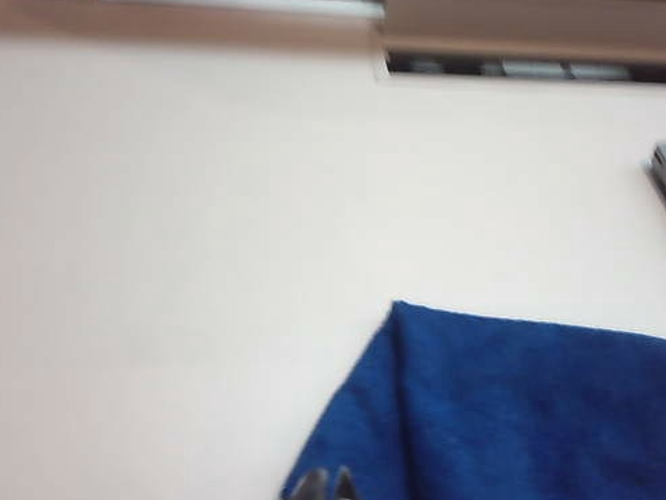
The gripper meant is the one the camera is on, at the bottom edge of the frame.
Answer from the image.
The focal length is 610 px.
- the blue rag side relative to gripper (left/right): right
- forward end effector travel left to the blue rag (mm): 152
